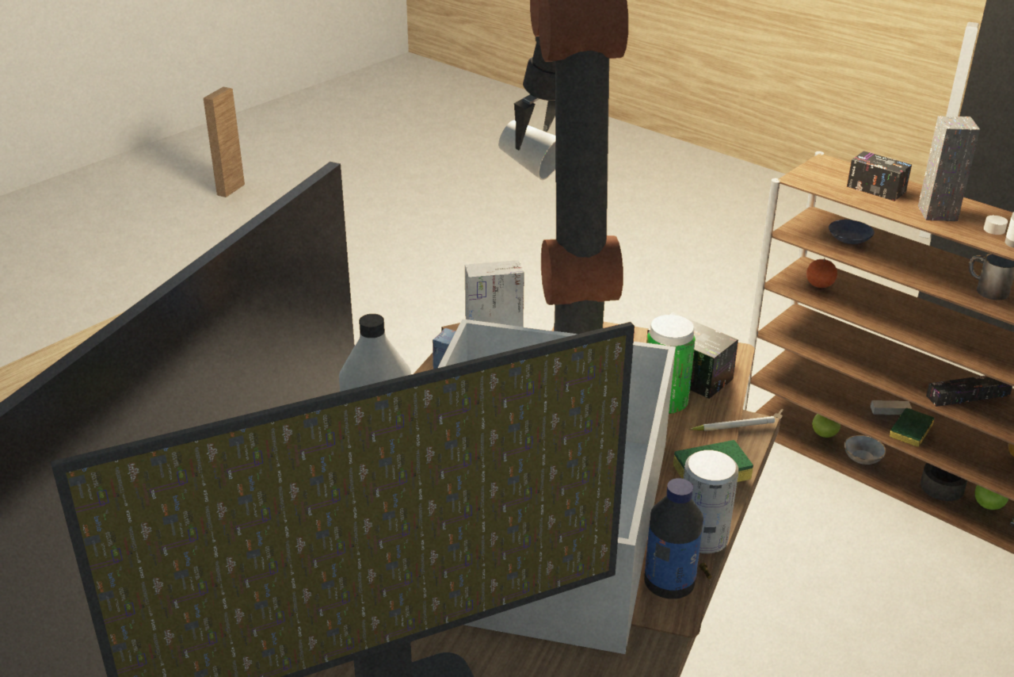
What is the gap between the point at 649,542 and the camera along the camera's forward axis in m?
1.409

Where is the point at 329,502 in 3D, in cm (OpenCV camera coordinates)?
(-15.9, 14.6, 104.3)

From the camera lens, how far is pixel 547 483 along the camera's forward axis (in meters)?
1.146

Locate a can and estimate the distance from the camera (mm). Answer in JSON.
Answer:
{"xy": [713, 495], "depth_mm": 1434}

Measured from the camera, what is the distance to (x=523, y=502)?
1.146 metres

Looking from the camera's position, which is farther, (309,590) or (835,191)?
(835,191)

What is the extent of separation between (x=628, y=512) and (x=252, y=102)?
13.005 ft

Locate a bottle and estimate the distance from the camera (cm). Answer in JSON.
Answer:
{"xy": [673, 542], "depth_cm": 137.6}

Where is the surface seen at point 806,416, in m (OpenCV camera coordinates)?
(0.827, 0.216, 3.225)

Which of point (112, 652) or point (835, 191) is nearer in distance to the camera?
point (112, 652)

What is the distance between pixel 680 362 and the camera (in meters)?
1.686

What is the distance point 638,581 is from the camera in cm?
144.3

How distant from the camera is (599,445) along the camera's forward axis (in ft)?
3.772

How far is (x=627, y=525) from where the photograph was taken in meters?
1.531

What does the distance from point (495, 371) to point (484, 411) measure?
42mm

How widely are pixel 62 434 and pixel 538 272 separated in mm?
2610

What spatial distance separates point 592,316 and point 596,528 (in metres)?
0.583

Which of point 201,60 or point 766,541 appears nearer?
point 766,541

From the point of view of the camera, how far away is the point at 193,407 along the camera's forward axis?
64.05 inches
